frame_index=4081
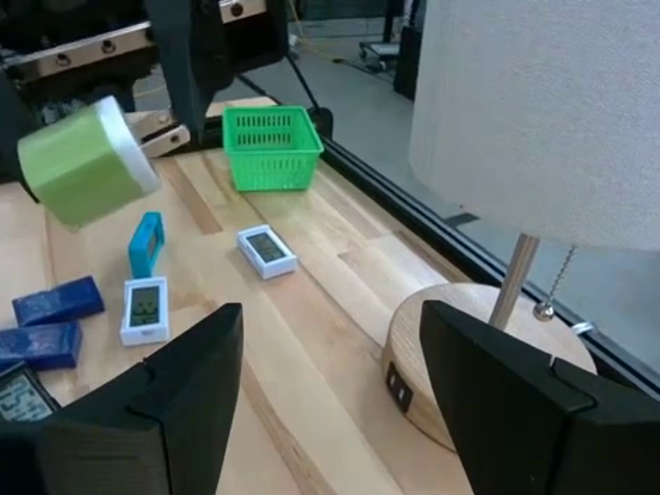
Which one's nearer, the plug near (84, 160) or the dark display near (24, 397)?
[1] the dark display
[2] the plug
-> [2]
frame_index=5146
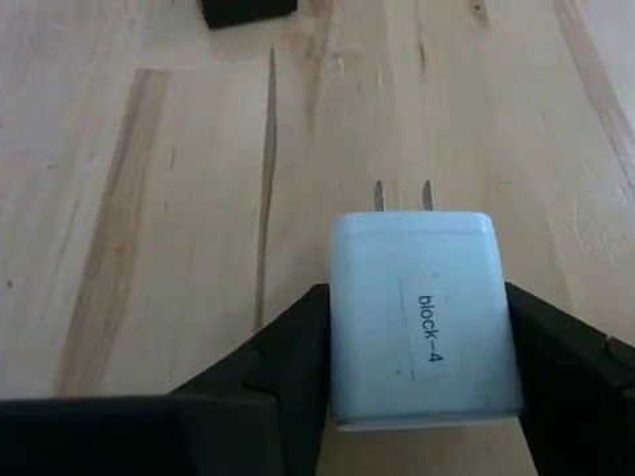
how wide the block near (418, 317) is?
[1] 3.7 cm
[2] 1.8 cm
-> [1]
